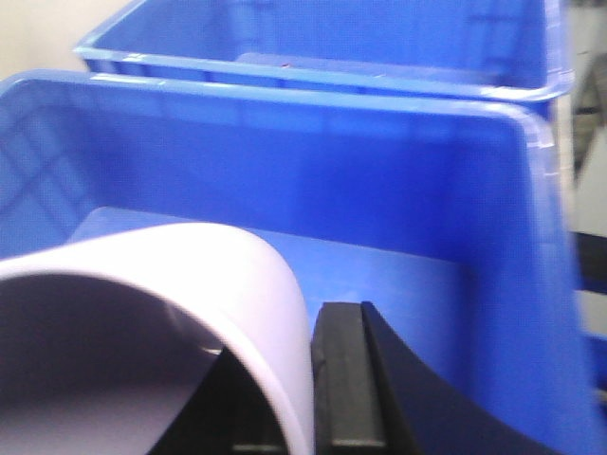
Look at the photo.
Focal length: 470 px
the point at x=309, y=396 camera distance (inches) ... 3.4
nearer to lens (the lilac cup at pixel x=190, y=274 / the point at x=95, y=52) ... lilac cup at pixel x=190, y=274
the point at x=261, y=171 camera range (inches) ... 16.1
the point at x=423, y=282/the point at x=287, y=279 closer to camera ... point at x=287, y=279
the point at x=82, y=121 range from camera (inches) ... 16.7
